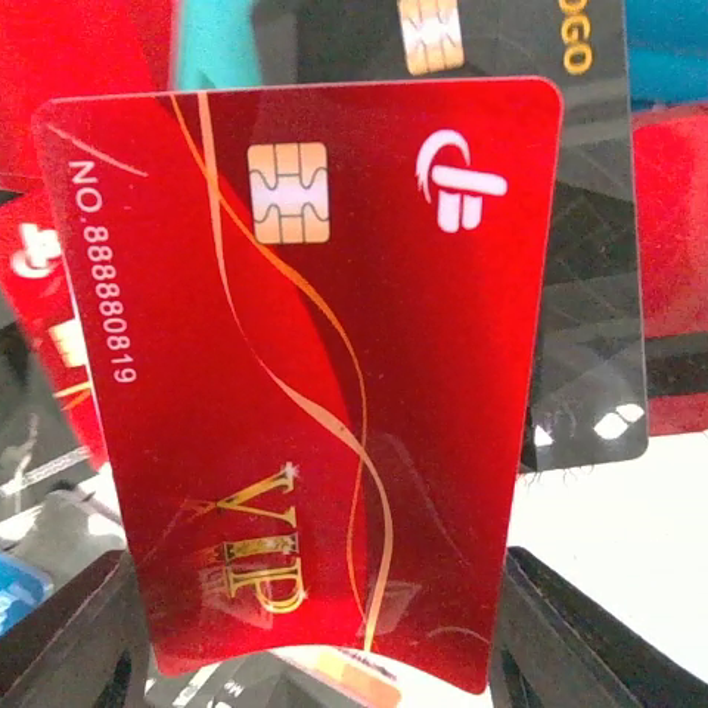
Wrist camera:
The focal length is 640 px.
For my lab report, what is the width of the red VIP card @ (301,224)?
5.2 centimetres.
Tell me the distance between the camera and the black VIP card @ (328,40).
9.9 centimetres.
